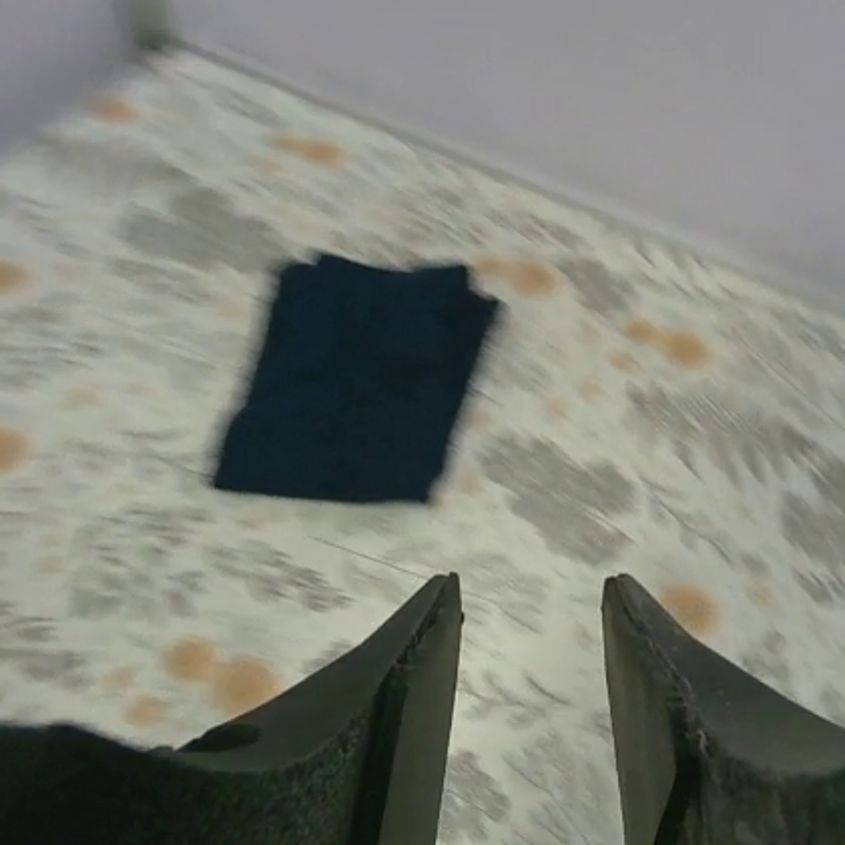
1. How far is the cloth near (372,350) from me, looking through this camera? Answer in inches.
Approximately 22.7 inches
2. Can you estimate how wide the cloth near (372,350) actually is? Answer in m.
Approximately 0.158 metres
